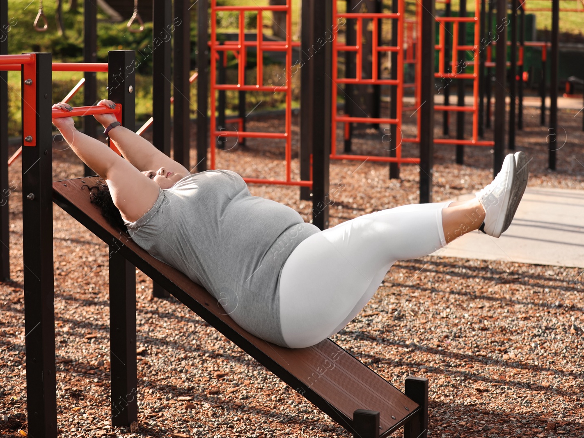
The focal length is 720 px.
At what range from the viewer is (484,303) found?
3.99 m

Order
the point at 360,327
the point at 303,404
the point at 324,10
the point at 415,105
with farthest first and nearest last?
the point at 415,105 → the point at 324,10 → the point at 360,327 → the point at 303,404

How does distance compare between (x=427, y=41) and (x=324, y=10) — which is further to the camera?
(x=427, y=41)

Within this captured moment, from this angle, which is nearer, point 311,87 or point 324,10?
point 324,10

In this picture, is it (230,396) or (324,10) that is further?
(324,10)

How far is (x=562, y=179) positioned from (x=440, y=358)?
16.3 feet

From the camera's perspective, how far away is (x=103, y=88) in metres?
11.8

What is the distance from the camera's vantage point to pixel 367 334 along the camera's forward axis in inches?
140

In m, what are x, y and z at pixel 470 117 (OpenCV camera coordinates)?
(3.33, -1.90, 13.40)

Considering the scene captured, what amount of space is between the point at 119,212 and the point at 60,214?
14.6ft

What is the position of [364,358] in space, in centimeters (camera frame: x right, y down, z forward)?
(33, 64, 328)

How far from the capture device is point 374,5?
9441mm

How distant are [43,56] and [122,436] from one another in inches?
52.7

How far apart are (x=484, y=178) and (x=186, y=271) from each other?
19.7 feet

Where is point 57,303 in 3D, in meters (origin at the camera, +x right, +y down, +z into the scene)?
(-1.32, 0.48, 4.08)

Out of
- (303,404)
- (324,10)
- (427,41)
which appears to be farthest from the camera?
(427,41)

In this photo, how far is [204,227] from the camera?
2.18 meters

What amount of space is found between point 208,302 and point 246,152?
7.57 metres

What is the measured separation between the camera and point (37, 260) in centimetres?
223

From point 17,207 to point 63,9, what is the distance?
429 inches

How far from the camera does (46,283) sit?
7.37ft

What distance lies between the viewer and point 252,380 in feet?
10.1

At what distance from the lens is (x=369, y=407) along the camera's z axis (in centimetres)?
216
